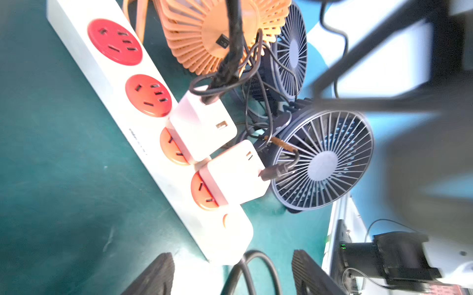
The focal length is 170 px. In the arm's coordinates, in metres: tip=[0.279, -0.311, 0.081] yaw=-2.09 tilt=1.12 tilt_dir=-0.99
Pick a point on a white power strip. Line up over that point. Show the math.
White power strip: pixel (222, 242)
Where the gripper would land: (180, 244)
Offset right in the picture ≈ 0.023 m
Offset up in the picture ≈ 0.002 m
Picture right, in the arm's axes = (cos(yaw), sin(yaw)) = (cos(-2.09), sin(-2.09)) = (-0.496, -0.868)
Picture up, in the arm's axes = (-sin(yaw), cos(yaw)) = (0.868, -0.496)
Move = offset right × picture right + offset up × picture up = 0.023 × (-0.496, -0.868) + 0.002 × (0.868, -0.496) = (-0.010, -0.021) m
New position = tip + move = (0.279, -0.311) + (-0.010, -0.021) = (0.269, -0.332) m
Length of the move = √((-0.010)² + (-0.021)²) = 0.023 m
Lined up to begin with (within 0.02 m)? 0.023 ≥ 0.02, so no
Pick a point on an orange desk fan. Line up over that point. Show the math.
Orange desk fan: pixel (194, 21)
Where the gripper would land: (180, 244)
Offset right in the picture ≈ -0.046 m, after correcting for the viewing angle (in raw pixels, the point is right of the landing spot)
Offset up in the picture ≈ 0.152 m
Picture right, in the arm's axes = (cos(yaw), sin(yaw)) = (cos(-2.09), sin(-2.09)) = (-0.496, -0.868)
Picture up, in the arm's axes = (-sin(yaw), cos(yaw)) = (0.868, -0.496)
Move = offset right × picture right + offset up × picture up = -0.046 × (-0.496, -0.868) + 0.152 × (0.868, -0.496) = (0.155, -0.035) m
New position = tip + move = (0.279, -0.311) + (0.155, -0.035) = (0.434, -0.346) m
Length of the move = √(0.155² + (-0.035)²) = 0.159 m
Lined up to begin with (within 0.02 m)? 0.159 ≥ 0.02, so no
